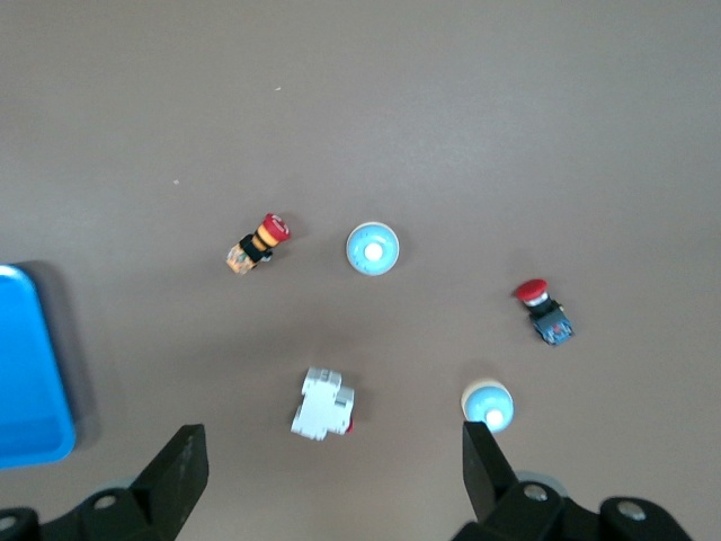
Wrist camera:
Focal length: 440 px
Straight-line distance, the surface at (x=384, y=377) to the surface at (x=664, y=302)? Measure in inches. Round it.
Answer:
Estimated: 14 in.
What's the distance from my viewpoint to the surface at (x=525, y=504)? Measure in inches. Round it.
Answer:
The depth is 4 in.
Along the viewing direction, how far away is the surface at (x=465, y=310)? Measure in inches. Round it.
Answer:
Depth: 22 in.
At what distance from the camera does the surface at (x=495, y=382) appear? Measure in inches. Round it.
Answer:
22 in from the camera.
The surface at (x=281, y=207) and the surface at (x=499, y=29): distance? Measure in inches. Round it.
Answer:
Around 13 in, point to point.
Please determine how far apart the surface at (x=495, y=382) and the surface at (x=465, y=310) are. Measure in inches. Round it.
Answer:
Just about 4 in.
